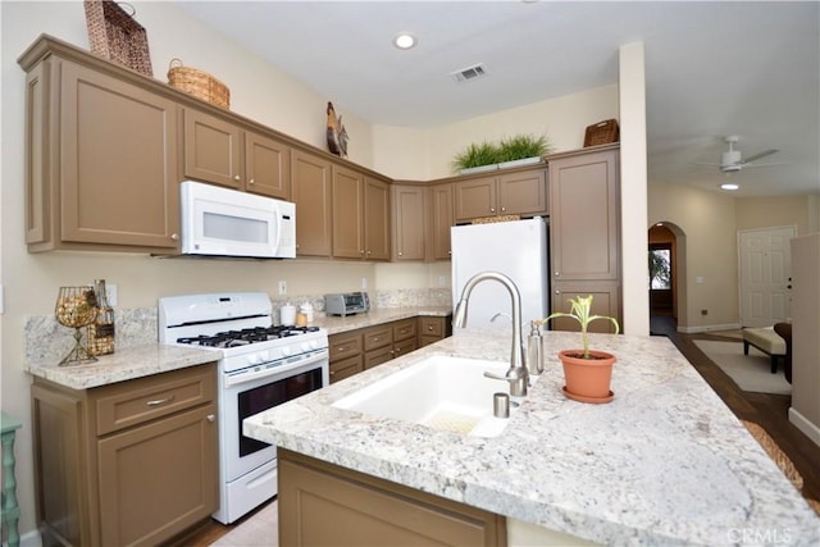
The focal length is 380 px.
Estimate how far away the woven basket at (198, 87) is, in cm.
215.2
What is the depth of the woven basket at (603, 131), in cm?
318.0
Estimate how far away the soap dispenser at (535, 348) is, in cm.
124.5
